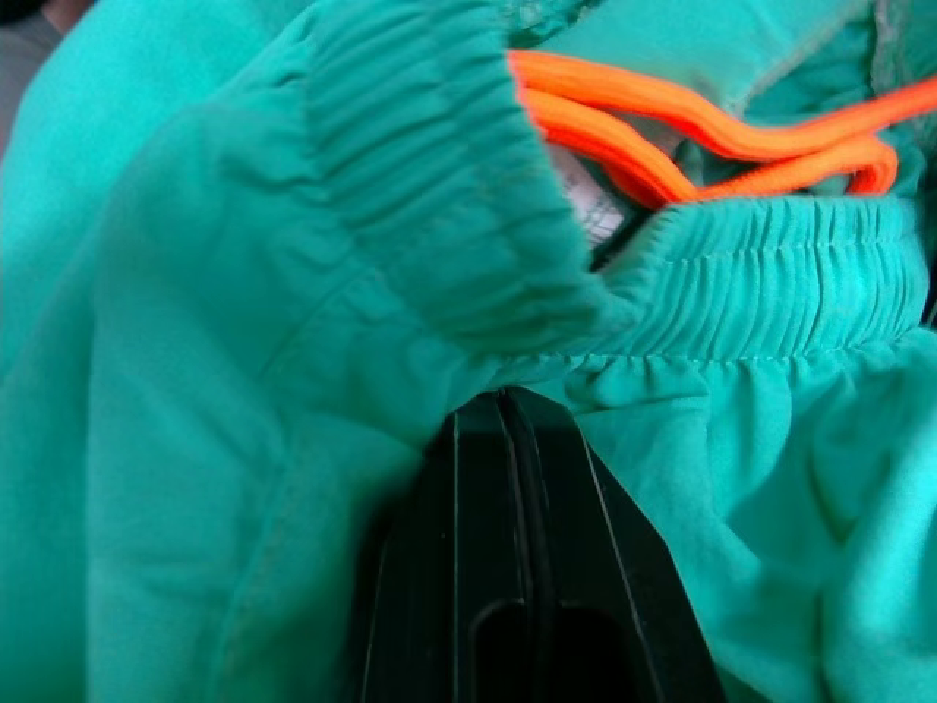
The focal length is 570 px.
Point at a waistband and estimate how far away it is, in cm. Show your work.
Location: (762, 286)
Endpoints: (759, 200), (763, 357)
Apparent size = sqrt((763 - 759)^2 + (357 - 200)^2) = 157 px
Real size: about 2.7 cm
Depth = focal length * real size / apparent size = 570 * 2.7 / 157 = 9.8 cm
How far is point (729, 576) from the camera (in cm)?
8.7
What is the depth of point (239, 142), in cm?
7.1
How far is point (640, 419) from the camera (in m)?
0.094
